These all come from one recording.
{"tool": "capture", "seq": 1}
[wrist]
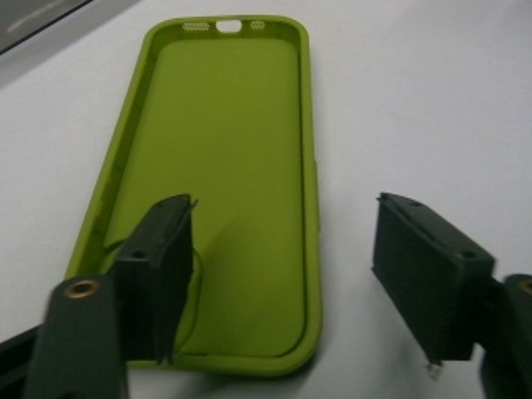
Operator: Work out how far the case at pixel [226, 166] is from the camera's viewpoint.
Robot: about 0.138 metres
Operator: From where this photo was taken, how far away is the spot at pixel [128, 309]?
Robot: about 0.066 metres
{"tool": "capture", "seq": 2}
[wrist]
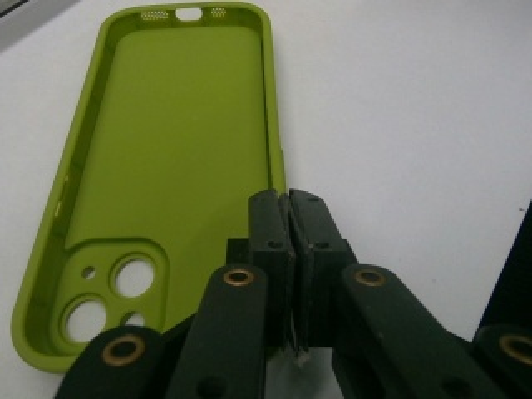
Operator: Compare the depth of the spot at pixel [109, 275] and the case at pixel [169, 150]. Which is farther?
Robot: the case at pixel [169, 150]
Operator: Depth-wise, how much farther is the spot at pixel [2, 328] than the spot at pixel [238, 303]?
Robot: about 0.044 metres
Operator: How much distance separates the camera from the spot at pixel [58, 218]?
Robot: about 0.114 metres
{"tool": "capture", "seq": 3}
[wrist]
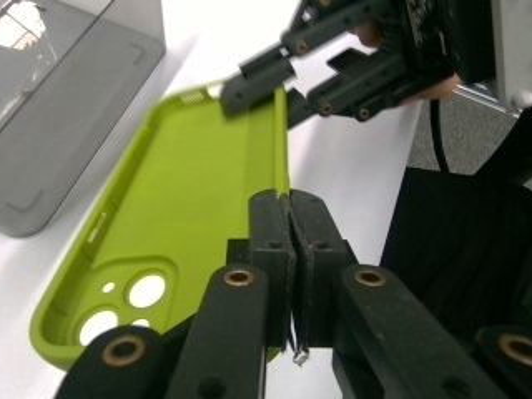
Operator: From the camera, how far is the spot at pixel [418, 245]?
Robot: about 0.381 metres
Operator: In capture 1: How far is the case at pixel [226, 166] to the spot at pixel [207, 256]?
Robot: about 0.037 metres
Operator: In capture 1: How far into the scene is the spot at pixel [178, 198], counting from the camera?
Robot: about 0.093 metres
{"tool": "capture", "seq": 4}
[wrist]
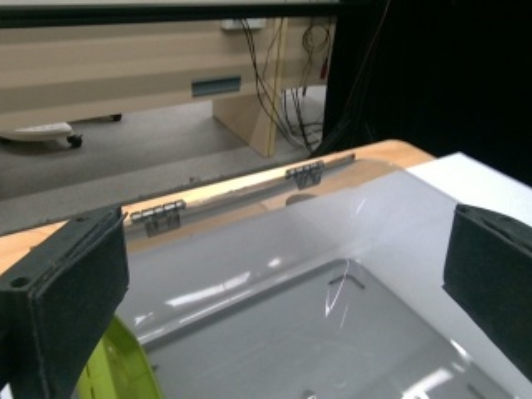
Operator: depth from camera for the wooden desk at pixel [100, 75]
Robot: about 1.166 metres
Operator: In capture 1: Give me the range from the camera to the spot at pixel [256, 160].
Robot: about 0.140 metres
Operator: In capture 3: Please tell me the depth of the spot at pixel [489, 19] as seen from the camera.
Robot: about 0.150 metres
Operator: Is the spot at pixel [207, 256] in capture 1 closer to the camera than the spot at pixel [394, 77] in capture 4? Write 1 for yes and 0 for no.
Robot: 1
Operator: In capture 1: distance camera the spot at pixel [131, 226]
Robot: about 0.125 metres
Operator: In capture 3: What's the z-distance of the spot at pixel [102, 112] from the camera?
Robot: about 0.276 metres
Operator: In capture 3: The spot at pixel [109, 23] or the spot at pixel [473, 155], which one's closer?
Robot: the spot at pixel [109, 23]
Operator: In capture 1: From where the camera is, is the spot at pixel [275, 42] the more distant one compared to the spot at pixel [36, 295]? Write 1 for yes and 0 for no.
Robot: 1
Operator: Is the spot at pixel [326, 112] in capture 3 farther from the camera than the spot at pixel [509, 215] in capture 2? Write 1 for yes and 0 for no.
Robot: 1
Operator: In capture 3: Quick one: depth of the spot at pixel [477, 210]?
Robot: about 0.398 metres
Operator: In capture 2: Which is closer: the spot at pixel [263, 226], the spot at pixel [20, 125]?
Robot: the spot at pixel [263, 226]
